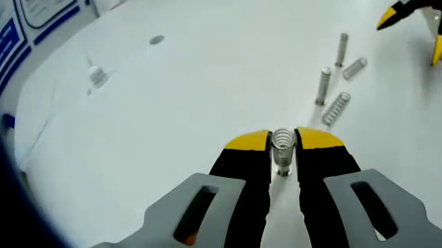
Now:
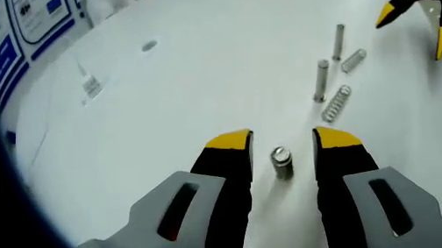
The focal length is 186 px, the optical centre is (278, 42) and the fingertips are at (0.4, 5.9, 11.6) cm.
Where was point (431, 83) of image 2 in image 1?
[426, 91]
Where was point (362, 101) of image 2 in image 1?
[360, 107]
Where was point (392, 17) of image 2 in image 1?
[393, 21]
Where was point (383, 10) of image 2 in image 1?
[385, 13]
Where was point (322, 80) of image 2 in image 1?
[324, 85]
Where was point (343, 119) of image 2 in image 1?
[340, 124]
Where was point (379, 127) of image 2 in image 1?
[373, 134]
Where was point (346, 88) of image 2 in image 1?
[346, 94]
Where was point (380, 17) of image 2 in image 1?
[381, 20]
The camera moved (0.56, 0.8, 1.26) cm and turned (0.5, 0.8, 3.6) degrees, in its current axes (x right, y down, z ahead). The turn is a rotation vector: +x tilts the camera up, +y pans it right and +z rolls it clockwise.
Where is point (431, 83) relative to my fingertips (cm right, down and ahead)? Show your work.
Same point in image 1: (426, 91)
Lens distortion: too large to triangulate
Estimated depth ≈ 20.9 cm
Right of the camera ≈ 23.7 cm
Down from the camera ≈ 6.3 cm
From the fingertips = (right, down, depth) - fingertips = (23.7, 6.3, 20.9) - (0.4, 5.9, 11.6) = (23.3, 0.4, 9.3) cm
Would closing now pinch that exact spot? no
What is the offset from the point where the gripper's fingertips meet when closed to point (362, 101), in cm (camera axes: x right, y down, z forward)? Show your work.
Same point in image 1: (360, 107)
Lens distortion: too large to triangulate
Estimated depth ≈ 21.0 cm
Right of the camera ≈ 10.7 cm
Down from the camera ≈ 7.4 cm
From the fingertips = (right, down, depth) - fingertips = (10.7, 7.4, 21.0) - (0.4, 5.9, 11.6) = (10.3, 1.5, 9.4) cm
Would closing now pinch that exact spot? no
